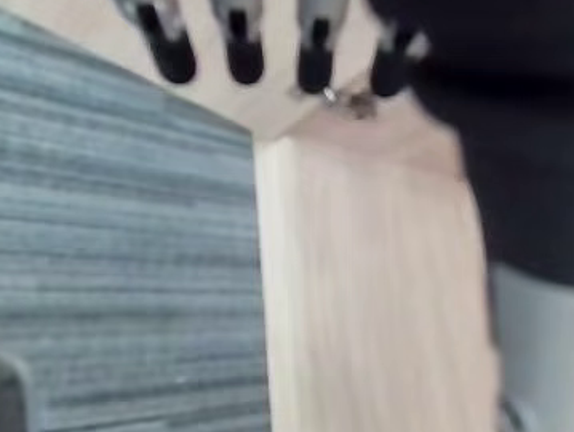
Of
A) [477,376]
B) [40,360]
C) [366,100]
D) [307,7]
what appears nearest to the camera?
[307,7]

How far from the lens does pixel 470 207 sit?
2.456ft

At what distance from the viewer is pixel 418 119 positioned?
54.1cm

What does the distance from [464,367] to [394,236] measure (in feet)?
0.63

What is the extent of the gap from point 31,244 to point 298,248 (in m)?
0.26

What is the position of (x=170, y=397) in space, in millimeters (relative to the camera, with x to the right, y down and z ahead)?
(-110, 170, 480)

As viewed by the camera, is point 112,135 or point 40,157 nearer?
point 40,157

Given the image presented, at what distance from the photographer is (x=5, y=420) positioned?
0.480 ft

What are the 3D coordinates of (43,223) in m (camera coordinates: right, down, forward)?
(-0.222, 0.005, 0.457)

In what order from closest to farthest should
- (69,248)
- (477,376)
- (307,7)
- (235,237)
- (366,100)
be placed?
(307,7) < (69,248) < (366,100) < (235,237) < (477,376)

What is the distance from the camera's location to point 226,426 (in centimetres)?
50.5

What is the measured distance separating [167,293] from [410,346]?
29.2cm

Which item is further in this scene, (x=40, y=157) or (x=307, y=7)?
(x=40, y=157)

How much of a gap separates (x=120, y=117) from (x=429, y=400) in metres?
0.48

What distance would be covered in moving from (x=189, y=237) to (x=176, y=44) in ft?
1.37

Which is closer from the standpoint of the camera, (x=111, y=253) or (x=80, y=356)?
(x=80, y=356)

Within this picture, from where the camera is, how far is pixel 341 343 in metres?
0.53

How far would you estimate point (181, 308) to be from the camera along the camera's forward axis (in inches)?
20.09

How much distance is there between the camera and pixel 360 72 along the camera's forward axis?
46.3 cm

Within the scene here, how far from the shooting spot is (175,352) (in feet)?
1.62

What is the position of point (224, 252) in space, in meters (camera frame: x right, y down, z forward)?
(-0.071, 0.039, 0.558)

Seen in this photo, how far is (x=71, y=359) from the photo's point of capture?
1.445ft

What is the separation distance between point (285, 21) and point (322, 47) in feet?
1.02
